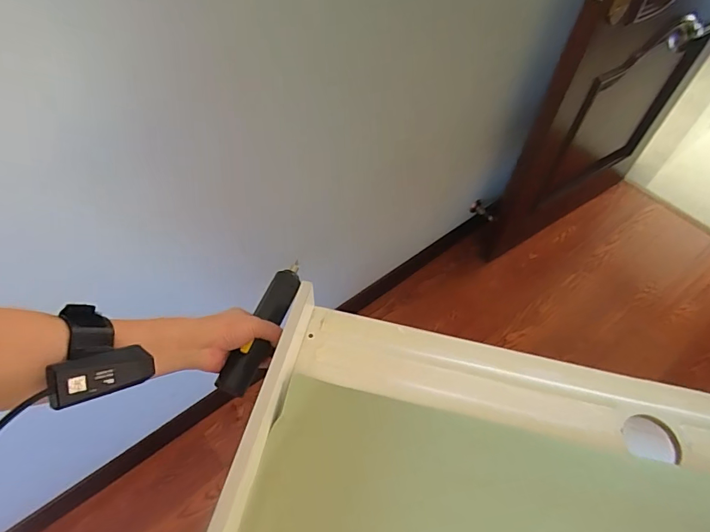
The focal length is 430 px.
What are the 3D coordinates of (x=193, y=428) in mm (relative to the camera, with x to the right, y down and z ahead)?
(-408, 411, 1097)

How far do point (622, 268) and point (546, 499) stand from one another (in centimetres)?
132.4

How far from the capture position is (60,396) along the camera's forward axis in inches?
12.46

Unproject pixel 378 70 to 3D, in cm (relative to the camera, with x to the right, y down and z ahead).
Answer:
(5.0, -42.1, 93.2)

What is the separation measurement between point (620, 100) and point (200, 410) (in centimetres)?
157.0

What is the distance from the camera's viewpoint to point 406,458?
0.46 m

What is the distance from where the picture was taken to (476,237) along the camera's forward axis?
1526mm

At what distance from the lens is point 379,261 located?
1413 millimetres

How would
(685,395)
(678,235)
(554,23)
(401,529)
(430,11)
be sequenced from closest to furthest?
(401,529), (685,395), (430,11), (554,23), (678,235)

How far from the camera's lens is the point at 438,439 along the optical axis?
1.527 feet

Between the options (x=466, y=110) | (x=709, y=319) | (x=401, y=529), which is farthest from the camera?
(x=709, y=319)

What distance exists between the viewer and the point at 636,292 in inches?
56.97

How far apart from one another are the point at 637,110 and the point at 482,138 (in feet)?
1.90

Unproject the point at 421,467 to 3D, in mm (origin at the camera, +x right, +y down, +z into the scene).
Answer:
(69, 211, 453)

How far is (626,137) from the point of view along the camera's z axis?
146.7 cm

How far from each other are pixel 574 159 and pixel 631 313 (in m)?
0.53

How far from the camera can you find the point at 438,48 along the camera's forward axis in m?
0.92

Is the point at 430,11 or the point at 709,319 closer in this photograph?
the point at 430,11

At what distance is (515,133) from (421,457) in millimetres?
1087

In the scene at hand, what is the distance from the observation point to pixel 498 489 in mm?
444

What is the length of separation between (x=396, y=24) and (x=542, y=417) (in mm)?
709

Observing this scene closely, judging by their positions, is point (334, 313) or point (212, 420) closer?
point (334, 313)

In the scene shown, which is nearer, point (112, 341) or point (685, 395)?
point (112, 341)
